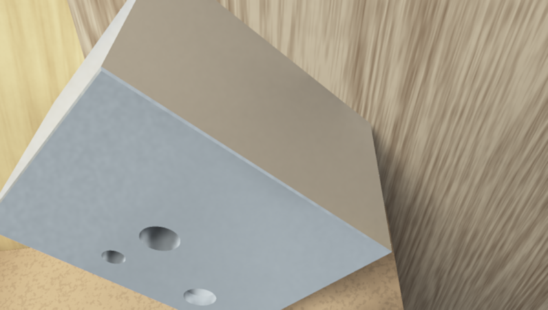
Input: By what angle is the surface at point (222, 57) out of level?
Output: About 90 deg.
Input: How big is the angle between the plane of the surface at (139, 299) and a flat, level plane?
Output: About 90 deg.
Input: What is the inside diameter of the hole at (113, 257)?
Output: About 0.007 m.
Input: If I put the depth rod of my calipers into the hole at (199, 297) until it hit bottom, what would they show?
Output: About 0.003 m.
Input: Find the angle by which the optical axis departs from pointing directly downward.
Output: About 44 deg.
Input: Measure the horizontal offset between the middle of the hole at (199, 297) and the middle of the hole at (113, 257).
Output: About 0.032 m.
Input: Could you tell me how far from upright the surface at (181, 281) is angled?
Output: About 90 deg.
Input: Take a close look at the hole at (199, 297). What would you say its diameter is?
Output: About 0.011 m.
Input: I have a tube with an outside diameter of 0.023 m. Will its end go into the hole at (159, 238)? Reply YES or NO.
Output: NO.
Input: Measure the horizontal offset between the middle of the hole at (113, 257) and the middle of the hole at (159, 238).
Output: About 0.018 m.
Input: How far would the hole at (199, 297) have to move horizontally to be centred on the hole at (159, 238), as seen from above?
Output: About 0.033 m.
